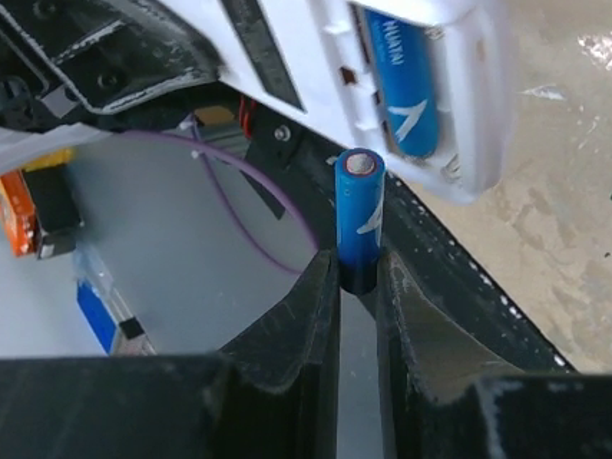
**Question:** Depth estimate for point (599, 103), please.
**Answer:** 28.5 cm

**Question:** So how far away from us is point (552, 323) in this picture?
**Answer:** 34.9 cm

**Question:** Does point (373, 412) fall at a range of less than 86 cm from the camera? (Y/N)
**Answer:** Y

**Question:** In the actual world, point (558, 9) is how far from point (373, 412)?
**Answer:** 35.7 cm

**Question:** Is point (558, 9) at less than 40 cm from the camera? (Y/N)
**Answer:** Y

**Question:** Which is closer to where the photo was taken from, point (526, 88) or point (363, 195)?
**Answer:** point (363, 195)

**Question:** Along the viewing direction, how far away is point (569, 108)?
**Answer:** 29.8 cm

